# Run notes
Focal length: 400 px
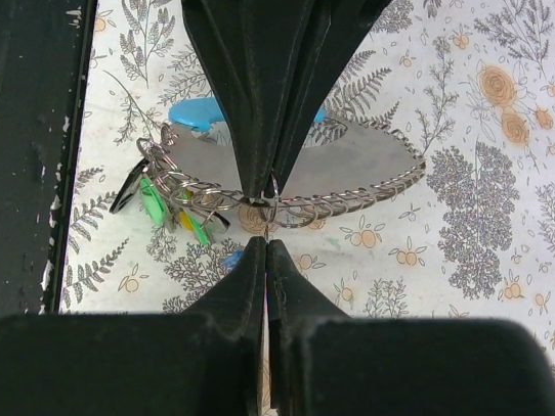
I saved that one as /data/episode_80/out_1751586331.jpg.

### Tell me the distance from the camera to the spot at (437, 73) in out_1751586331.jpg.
0.338 m.

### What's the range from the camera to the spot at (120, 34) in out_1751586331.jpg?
0.263 m.

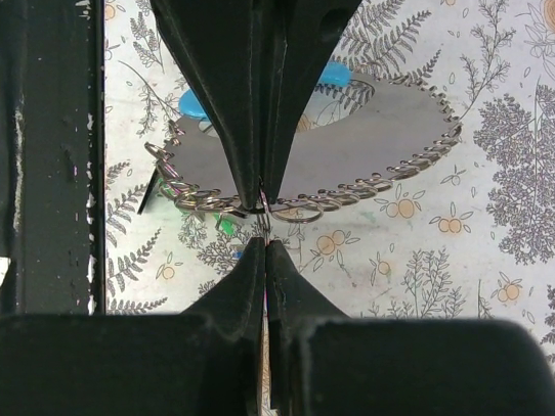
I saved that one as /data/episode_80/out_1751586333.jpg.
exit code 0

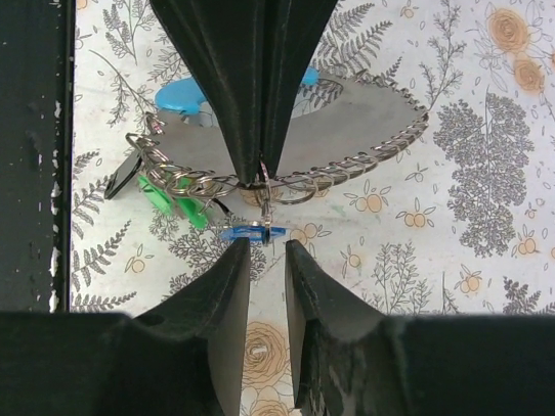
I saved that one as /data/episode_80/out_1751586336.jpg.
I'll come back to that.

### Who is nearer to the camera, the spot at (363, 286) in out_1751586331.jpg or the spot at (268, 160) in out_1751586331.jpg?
The spot at (268, 160) in out_1751586331.jpg.

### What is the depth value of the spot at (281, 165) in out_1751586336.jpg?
0.175 m.

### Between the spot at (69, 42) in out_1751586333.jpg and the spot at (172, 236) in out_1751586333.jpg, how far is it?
0.141 m.

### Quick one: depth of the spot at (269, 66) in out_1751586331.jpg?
0.116 m.

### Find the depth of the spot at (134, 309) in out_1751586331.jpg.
0.232 m.

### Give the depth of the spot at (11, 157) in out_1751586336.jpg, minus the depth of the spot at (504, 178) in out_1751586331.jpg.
-0.108 m.

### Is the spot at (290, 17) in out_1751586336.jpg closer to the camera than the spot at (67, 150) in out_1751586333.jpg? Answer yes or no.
Yes.

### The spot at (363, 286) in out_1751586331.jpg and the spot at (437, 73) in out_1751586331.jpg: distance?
0.195 m.

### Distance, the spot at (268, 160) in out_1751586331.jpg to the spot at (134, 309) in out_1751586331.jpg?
0.142 m.

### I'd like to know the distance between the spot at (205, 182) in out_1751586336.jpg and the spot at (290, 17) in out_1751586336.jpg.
0.078 m.

